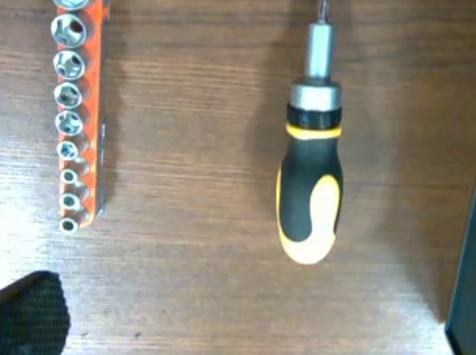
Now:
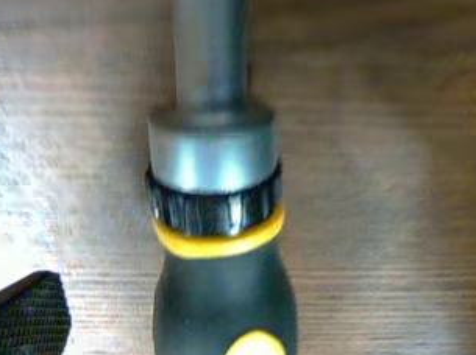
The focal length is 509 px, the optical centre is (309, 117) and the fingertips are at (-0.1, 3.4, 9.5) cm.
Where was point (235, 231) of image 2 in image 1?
[323, 127]
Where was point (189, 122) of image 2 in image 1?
[308, 82]
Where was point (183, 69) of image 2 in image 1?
[307, 63]
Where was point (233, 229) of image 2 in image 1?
[322, 126]
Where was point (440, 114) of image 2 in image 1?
[409, 94]
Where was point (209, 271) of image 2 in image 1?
[310, 145]
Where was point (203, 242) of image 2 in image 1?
[308, 130]
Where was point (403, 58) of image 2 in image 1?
[394, 68]
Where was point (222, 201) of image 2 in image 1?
[319, 114]
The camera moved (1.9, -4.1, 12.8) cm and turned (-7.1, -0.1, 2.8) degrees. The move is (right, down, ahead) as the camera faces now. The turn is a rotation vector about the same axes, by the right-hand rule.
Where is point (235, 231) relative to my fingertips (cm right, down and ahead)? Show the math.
Same point in image 1: (323, 127)
Lens distortion: small
Without the rotation = (323, 127) rotated by (7.1, 0.1, -2.8) degrees = (323, 63)
Parallax in y = 63 - 231 = -168 px
Pixels from centre = 63 - 117 = -54 px
Depth = (focal length * move down - pixels from centre * move ahead) / parallax = (509 * (-4.1) - (-54) * 12.8) / (-168) = (-2086.9 - (-691.2)) / (-168) = -1395.7 / (-168) = 8.3 cm
Right of the camera = (x - centre x) * depth / focal length = (235 - 309) * 8.3 / 509 = -1.2 cm
Down from the camera = (y - centre y) * depth / focal length = (231 - 117) * 8.3 / 509 = 1.9 cm
Offset = (right, down, depth) - fingertips = (-1.2, 1.9, 8.3) - (-0.1, 3.4, 9.5) = (-1.1, -1.5, -1.2) cm
Between the fingers? no
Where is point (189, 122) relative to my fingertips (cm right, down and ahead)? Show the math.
Same point in image 1: (308, 82)
Lens distortion: small
Without the rotation = (308, 82) rotated by (7.1, 0.1, -2.8) degrees = (306, 18)
Parallax in x = 306 - 189 = 117 px
Pixels from centre = 306 - 309 = -3 px
Depth = (focal length * move right - pixels from centre * move ahead) / parallax = (509 * 1.9 - (-3) * 12.8) / 117 = (967.1 - (-38.4)) / 117 = 1005.5 / 117 = 8.6 cm
Right of the camera = (x - centre x) * depth / focal length = (189 - 309) * 8.6 / 509 = -2.0 cm
Down from the camera = (y - centre y) * depth / focal length = (122 - 117) * 8.6 / 509 = 0.1 cm
Offset = (right, down, depth) - fingertips = (-2.0, 0.1, 8.6) - (-0.1, 3.4, 9.5) = (-1.9, -3.3, -0.9) cm
Between the fingers? no
